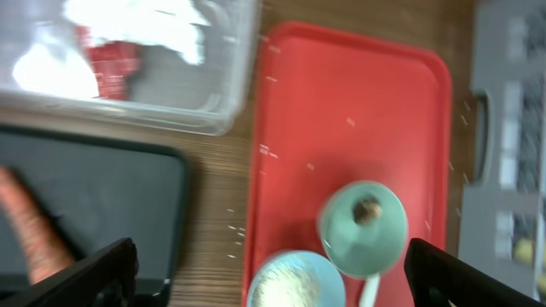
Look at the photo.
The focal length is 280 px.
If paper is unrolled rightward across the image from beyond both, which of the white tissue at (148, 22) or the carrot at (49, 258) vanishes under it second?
the white tissue
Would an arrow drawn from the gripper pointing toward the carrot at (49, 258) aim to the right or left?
left
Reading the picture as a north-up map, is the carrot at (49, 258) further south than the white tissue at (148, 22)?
yes
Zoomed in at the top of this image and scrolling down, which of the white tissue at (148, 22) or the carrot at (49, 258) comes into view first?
the white tissue
